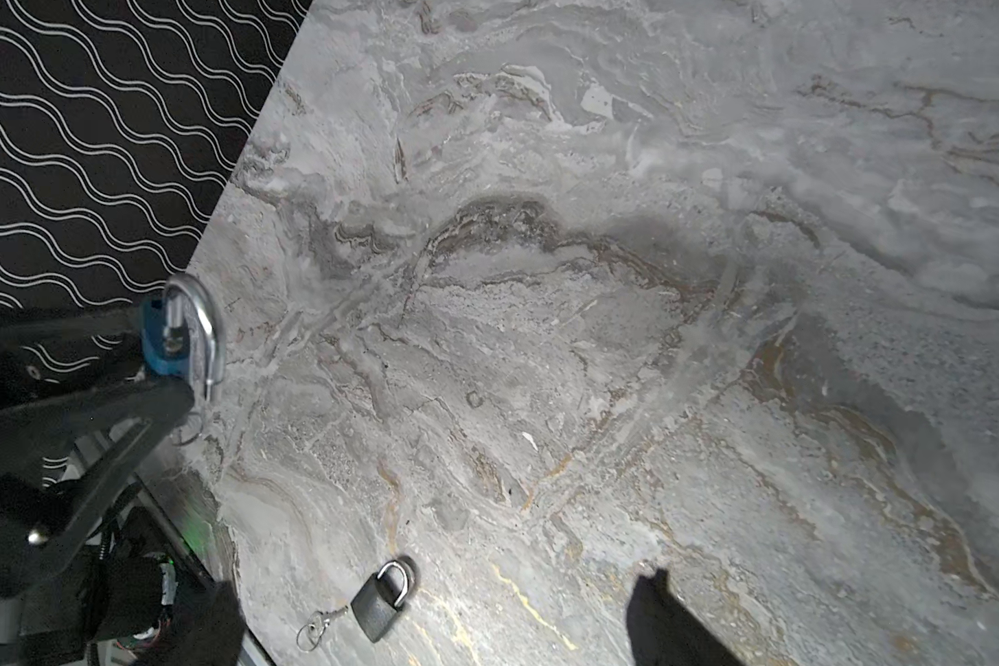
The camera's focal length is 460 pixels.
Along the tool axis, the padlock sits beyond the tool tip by 15.1 centimetres.
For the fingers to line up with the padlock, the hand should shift 3.8 centimetres to the left.
